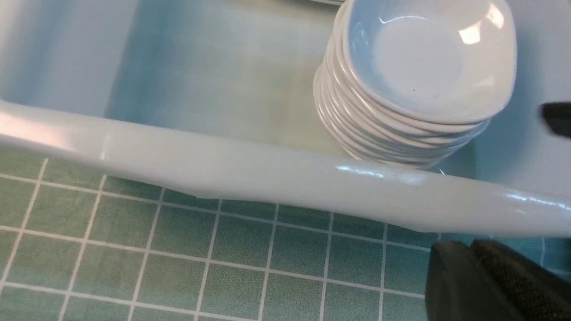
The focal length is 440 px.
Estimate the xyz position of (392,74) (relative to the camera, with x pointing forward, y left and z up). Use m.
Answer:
(0.331, -0.080, 0.064)

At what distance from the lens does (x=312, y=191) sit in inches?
9.21

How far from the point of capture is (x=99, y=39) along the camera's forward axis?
1.237 ft

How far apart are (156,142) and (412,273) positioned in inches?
9.69

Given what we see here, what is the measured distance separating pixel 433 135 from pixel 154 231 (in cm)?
22.6

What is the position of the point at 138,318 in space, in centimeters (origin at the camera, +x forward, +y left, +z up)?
(33.3, 11.0, -11.8)

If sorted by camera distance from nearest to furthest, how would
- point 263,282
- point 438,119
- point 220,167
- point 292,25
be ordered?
point 220,167, point 438,119, point 263,282, point 292,25

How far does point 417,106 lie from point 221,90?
180mm

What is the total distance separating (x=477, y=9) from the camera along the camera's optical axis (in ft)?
1.103

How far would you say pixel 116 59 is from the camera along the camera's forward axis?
0.403 m

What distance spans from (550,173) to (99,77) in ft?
1.208

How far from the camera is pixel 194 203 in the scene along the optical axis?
1.214 ft

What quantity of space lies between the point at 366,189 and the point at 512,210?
0.083 meters

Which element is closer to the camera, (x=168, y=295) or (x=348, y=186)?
(x=348, y=186)

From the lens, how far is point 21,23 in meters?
0.273

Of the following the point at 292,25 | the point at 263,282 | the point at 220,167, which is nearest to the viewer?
the point at 220,167

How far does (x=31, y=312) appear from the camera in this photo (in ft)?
1.069

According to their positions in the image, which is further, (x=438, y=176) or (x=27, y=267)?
(x=27, y=267)

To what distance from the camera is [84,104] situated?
366 millimetres

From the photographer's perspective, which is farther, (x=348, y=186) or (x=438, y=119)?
(x=438, y=119)

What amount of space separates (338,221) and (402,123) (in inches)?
4.69

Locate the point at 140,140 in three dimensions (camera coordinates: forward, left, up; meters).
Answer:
(0.233, 0.075, 0.010)

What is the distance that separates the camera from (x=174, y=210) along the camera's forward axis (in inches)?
14.41
